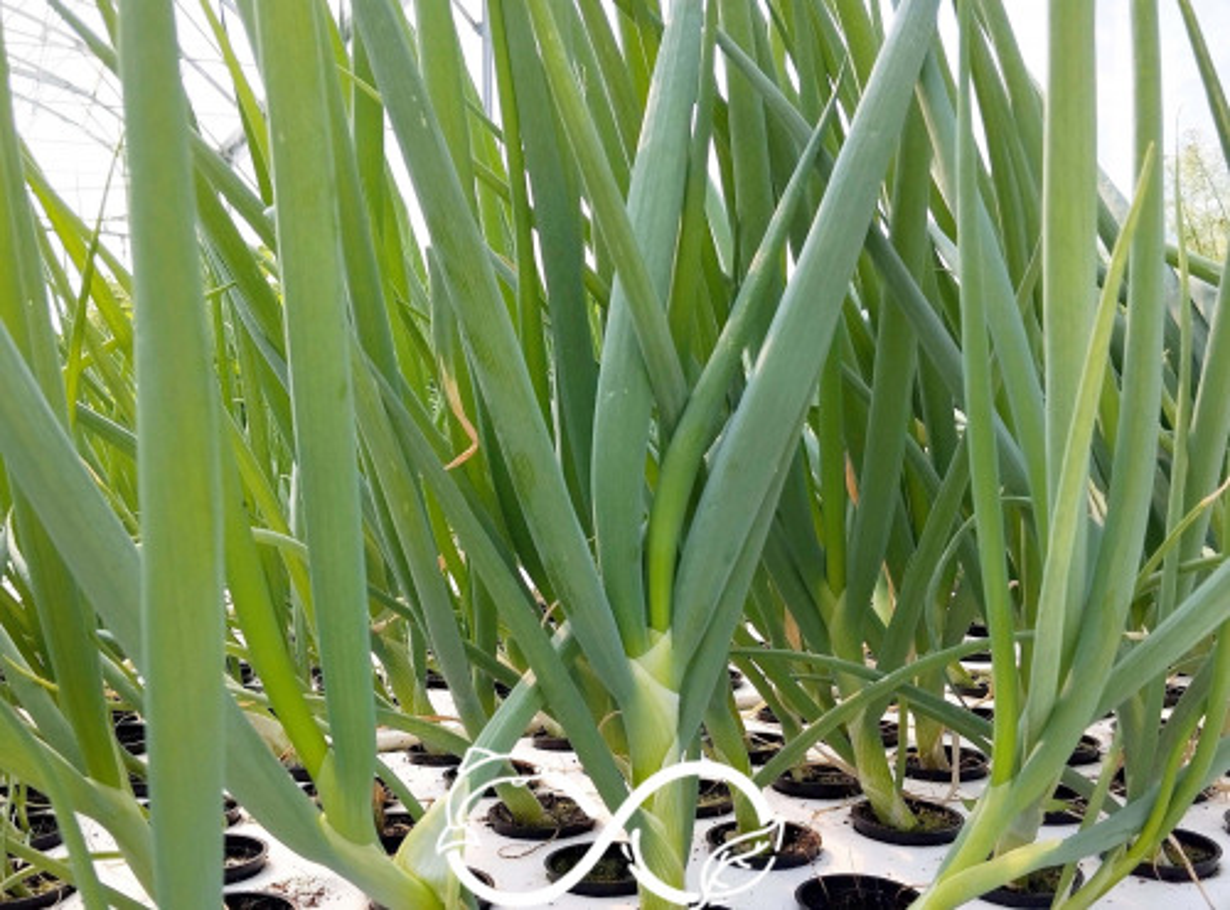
1. Guess the length of the black plastic pot seen at [918, 837].
(A) 23 mm
(B) 50 mm
(C) 11 mm
(D) 107 mm
B
